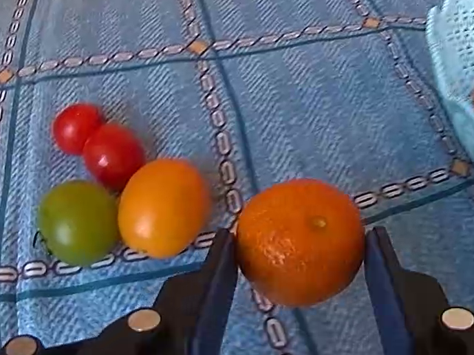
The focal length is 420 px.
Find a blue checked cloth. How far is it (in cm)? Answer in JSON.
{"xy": [141, 34], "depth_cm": 25.8}
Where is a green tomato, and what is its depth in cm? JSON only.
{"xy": [76, 223], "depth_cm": 14.4}
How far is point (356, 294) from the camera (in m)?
0.17
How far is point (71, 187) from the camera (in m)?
0.15
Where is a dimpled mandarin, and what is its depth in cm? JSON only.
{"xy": [300, 241], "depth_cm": 11.4}
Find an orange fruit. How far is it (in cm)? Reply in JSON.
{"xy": [163, 207], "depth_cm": 15.5}
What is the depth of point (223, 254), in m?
0.11
